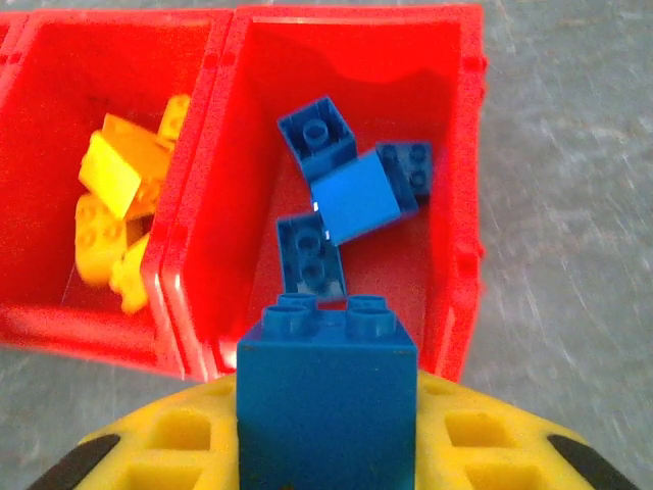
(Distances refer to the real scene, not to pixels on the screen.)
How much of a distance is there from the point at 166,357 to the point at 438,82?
194 mm

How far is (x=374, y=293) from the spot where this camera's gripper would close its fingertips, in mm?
129

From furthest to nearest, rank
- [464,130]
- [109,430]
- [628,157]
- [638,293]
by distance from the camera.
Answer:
1. [628,157]
2. [638,293]
3. [464,130]
4. [109,430]

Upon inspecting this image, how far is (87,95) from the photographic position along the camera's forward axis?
248 mm

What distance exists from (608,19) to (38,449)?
0.43 metres

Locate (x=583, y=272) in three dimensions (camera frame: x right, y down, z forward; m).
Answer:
(0.135, 0.016, 0.211)

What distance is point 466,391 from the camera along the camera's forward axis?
3.14 inches

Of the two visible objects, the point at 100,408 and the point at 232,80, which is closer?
the point at 232,80

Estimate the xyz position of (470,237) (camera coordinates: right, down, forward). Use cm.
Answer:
(5.1, -0.2, 14.6)

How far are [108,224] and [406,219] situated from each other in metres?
0.17

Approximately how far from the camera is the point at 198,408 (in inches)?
2.82

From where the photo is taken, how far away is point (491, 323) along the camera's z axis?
0.21 m

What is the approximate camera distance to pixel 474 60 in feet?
0.56

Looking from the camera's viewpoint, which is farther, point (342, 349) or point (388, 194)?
point (388, 194)

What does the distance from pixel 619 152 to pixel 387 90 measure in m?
0.14

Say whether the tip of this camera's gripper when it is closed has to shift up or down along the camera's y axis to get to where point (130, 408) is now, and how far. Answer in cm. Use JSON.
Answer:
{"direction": "down", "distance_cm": 5.8}

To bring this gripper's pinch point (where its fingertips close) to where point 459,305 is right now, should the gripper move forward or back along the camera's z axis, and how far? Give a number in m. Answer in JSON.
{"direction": "forward", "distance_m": 0.046}

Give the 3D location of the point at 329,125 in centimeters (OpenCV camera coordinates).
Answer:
(-0.1, -6.4, 21.9)

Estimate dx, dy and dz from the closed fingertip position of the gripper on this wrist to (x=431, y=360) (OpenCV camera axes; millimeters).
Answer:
(40, 13, 68)

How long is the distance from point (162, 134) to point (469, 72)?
0.606 feet

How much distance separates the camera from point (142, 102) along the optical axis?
271 mm

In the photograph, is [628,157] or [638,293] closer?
[638,293]

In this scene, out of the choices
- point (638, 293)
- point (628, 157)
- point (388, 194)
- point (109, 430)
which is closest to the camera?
point (109, 430)

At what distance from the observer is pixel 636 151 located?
0.23m

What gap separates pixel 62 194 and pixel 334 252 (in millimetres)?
170

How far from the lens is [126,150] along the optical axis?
217 millimetres

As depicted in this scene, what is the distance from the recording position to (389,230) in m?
0.23
